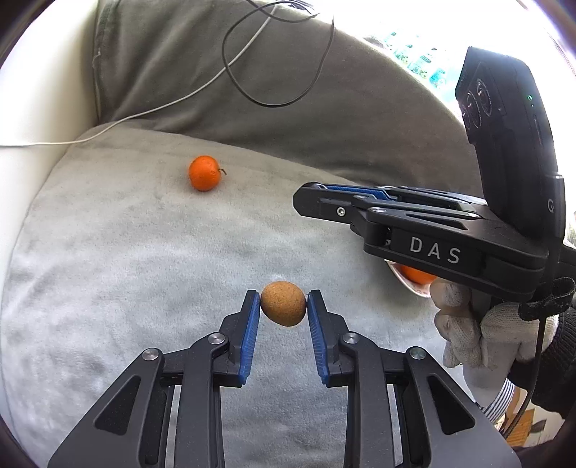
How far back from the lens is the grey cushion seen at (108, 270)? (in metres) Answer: 0.145 m
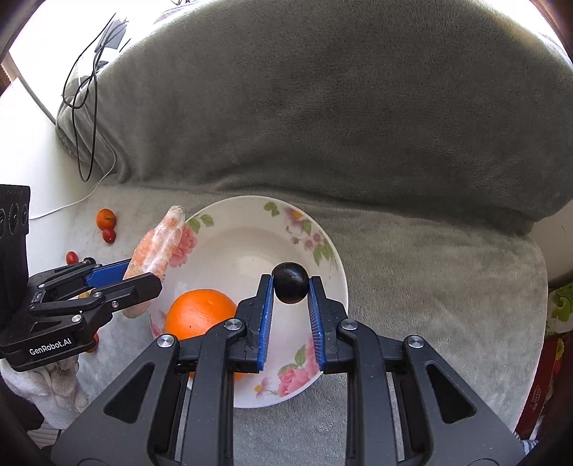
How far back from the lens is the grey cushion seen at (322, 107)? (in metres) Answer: 0.138 m
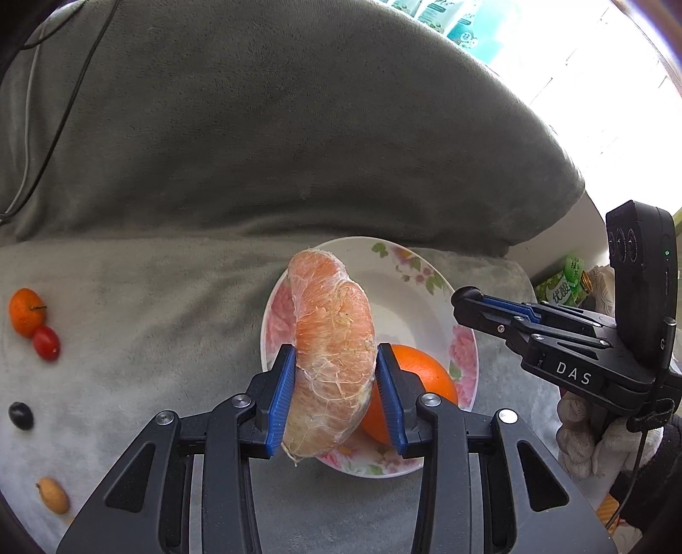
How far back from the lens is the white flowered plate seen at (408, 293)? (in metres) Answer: 0.219 m
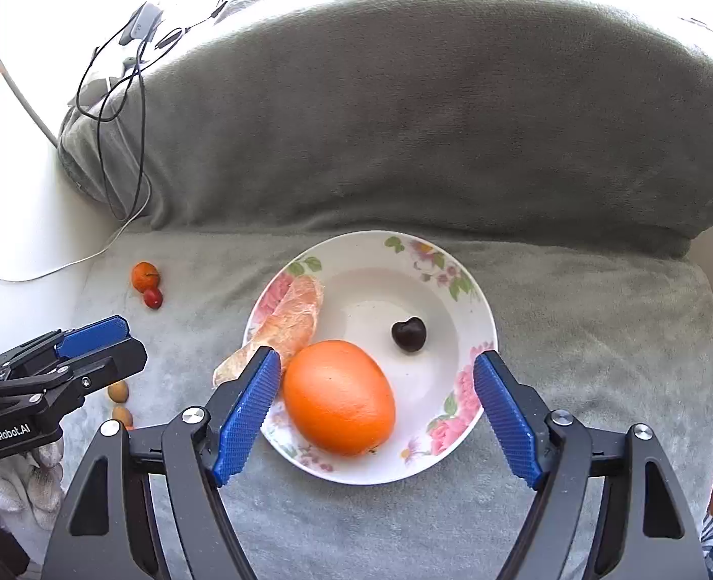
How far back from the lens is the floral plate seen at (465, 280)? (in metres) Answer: 0.200 m
